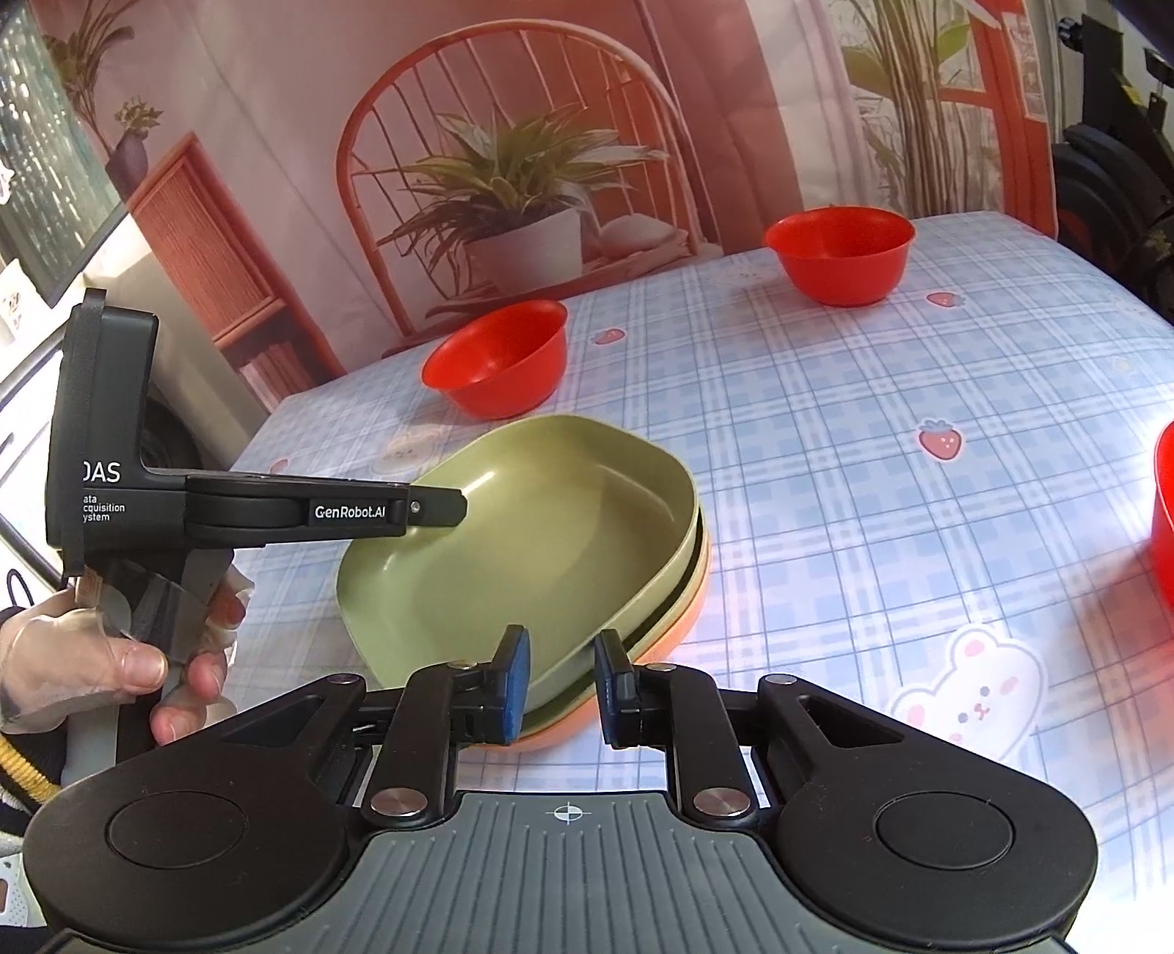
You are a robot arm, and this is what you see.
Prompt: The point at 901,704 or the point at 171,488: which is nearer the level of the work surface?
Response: the point at 901,704

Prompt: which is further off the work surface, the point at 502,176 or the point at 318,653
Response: the point at 502,176

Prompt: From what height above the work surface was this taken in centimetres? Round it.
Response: 20 cm

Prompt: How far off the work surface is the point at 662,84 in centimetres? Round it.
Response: 18 cm

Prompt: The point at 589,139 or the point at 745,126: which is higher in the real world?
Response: the point at 589,139

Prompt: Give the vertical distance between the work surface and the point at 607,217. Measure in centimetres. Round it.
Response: 4 cm

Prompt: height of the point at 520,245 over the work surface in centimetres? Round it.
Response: 4 cm

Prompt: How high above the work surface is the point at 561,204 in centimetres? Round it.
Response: 7 cm

